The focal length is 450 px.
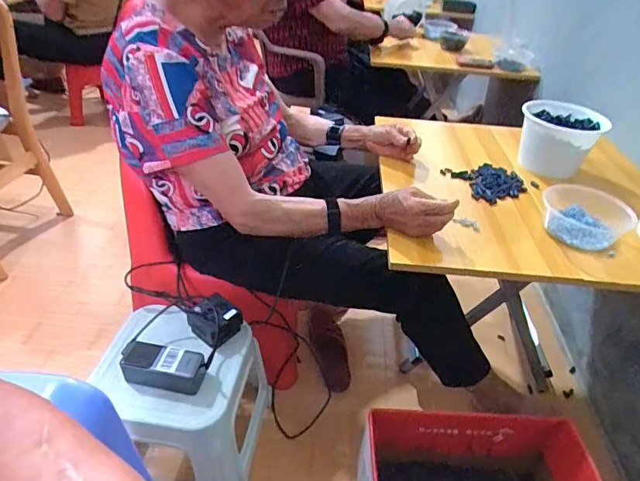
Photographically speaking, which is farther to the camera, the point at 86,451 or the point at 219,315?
the point at 219,315

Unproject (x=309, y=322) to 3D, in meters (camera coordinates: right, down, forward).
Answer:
(-0.029, 0.224, 1.226)

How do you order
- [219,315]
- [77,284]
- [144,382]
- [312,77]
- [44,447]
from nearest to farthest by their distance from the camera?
[44,447]
[144,382]
[219,315]
[77,284]
[312,77]

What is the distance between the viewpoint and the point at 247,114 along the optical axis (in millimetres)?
866

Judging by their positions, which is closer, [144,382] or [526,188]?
[144,382]

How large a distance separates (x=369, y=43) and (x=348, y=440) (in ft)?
4.440

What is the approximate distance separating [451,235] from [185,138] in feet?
1.588

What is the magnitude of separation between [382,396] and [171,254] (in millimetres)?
605

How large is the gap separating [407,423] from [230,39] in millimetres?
870

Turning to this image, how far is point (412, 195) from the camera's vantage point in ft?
2.402

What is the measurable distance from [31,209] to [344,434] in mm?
1513

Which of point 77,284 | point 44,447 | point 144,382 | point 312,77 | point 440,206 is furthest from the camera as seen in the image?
point 312,77

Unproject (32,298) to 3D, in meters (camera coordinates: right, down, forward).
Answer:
(-0.889, 0.179, 1.386)

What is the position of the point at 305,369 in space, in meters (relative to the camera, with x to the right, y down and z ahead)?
(-0.036, 0.328, 1.140)

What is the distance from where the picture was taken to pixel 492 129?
1144 millimetres

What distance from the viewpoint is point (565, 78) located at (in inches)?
57.08

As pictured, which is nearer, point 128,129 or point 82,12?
point 128,129

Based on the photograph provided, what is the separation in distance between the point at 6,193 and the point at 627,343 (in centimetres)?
208.4

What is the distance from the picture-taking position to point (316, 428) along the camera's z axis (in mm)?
1013

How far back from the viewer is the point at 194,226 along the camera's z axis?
0.921m

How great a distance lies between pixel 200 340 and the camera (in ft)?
2.849

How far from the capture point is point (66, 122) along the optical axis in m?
2.470

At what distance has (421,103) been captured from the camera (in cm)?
204.5
